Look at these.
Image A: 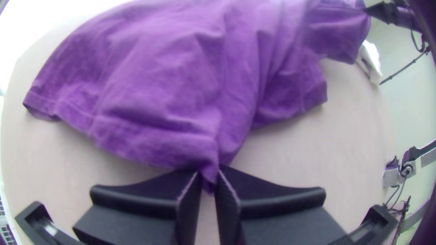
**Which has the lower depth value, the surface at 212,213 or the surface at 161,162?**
Should be the surface at 161,162.

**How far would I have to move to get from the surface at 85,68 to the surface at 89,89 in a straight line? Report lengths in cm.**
Close to 3.4 centimetres.

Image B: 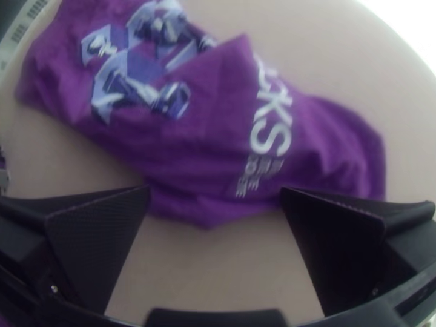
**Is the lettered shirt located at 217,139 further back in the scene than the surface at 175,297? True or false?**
false

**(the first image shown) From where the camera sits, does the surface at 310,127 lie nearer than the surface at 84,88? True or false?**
false

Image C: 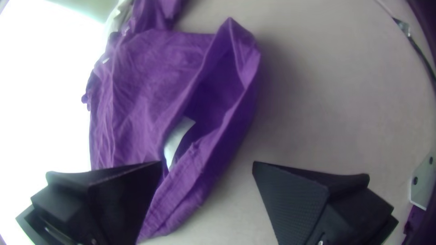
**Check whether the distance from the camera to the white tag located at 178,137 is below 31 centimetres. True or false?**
true

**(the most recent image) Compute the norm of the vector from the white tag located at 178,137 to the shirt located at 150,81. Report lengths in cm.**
Around 10.2 centimetres, point to point.

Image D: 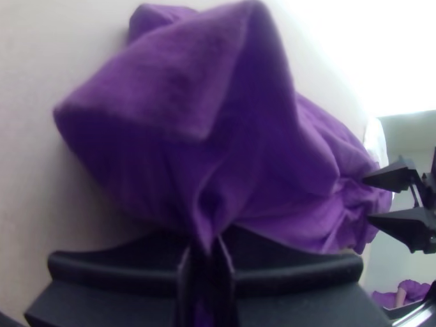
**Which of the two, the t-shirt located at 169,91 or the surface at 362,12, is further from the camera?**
It would be the surface at 362,12.

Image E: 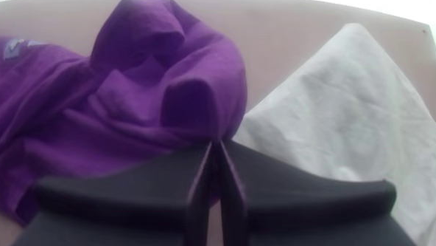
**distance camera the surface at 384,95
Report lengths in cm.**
I'd say 21.5 centimetres.

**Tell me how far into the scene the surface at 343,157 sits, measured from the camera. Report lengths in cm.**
22.0 centimetres from the camera.

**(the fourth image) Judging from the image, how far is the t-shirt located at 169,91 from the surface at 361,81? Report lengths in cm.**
My estimate is 87.6 centimetres.

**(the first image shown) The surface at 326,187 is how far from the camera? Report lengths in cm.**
The depth is 16.7 centimetres.

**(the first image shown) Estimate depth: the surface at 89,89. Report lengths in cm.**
Estimated at 13.0 centimetres.

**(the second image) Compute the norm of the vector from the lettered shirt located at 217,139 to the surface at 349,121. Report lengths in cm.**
roughly 11.3 centimetres

